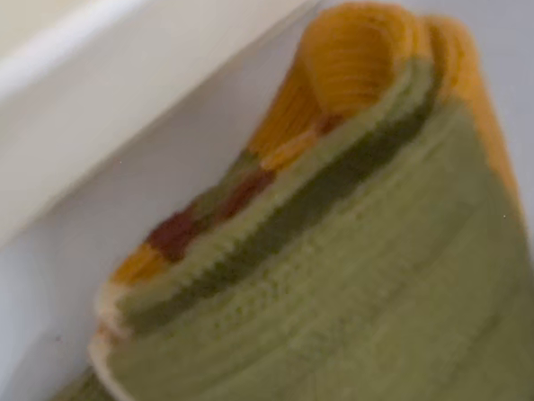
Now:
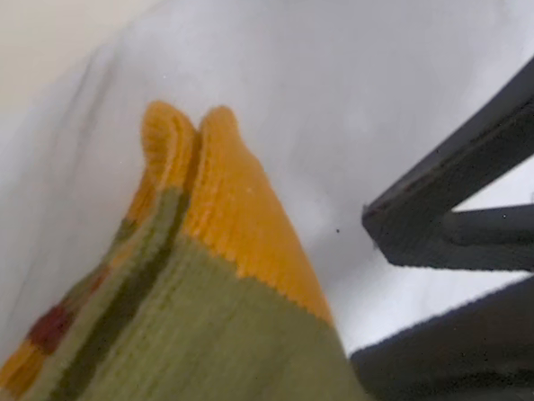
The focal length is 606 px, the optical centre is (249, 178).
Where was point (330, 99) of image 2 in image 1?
out of view
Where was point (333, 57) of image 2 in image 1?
out of view
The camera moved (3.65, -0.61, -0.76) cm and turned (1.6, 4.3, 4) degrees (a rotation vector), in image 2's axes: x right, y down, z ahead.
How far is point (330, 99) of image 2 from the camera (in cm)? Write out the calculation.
Same point in image 1: out of view, so can't triangulate
Estimated depth ≈ 15.5 cm
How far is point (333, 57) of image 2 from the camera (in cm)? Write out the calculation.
Same point in image 1: out of view, so can't triangulate
Estimated depth ≈ 15.8 cm
